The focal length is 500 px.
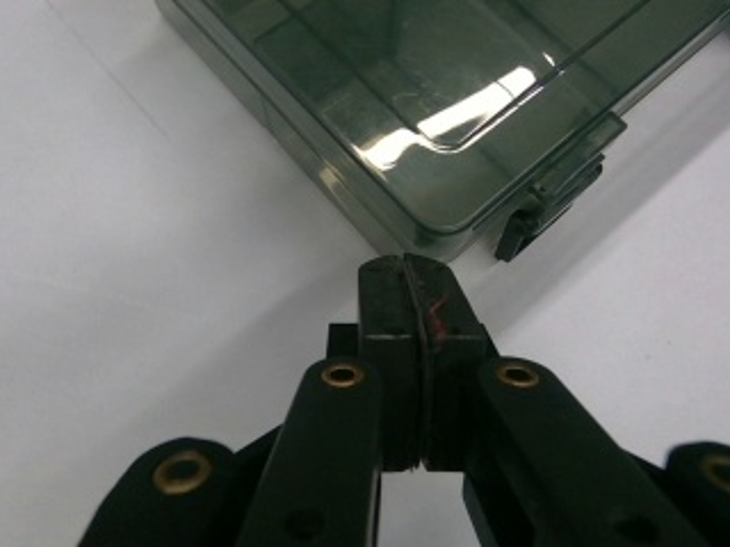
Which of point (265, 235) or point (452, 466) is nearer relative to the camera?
point (452, 466)

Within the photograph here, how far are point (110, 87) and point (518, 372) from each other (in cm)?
15.1

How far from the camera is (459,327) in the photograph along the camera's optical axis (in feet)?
0.26

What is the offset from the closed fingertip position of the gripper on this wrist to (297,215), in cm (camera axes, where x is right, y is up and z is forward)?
(-2.6, 2.5, 3.2)

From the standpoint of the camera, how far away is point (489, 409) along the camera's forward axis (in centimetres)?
6.6

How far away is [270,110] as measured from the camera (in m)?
0.14

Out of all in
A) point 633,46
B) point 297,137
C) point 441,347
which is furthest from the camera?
point 297,137

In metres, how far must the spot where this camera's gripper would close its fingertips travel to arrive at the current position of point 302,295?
0.04

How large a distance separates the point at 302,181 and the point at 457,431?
94 millimetres

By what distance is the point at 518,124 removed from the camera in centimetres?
10.3

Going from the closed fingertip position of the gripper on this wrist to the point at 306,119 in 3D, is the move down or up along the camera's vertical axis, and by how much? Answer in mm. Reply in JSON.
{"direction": "up", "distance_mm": 41}

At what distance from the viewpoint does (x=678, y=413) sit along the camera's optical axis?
13.4 centimetres

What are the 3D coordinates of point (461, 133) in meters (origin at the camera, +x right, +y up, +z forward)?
(0.020, 0.029, 0.102)

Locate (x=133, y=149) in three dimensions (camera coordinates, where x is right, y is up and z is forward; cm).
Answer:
(-7.1, 3.8, 14.9)

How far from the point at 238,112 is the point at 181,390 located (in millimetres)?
86

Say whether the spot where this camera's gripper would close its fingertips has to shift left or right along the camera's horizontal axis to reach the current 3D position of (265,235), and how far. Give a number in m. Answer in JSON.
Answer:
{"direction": "left", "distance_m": 0.035}

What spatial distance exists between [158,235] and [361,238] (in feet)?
0.19

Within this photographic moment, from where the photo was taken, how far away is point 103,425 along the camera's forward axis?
0.13 metres

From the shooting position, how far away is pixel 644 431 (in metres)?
0.13

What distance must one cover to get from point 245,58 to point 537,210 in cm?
7.6

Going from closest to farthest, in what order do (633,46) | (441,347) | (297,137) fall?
(441,347) → (633,46) → (297,137)

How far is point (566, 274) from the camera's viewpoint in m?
0.14

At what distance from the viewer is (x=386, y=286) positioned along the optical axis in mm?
93

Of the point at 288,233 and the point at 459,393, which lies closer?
the point at 459,393

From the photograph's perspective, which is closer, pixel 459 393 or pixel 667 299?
pixel 459 393

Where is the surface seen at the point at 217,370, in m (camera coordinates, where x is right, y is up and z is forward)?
(-0.039, -0.026, 0.131)

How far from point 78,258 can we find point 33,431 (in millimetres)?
47
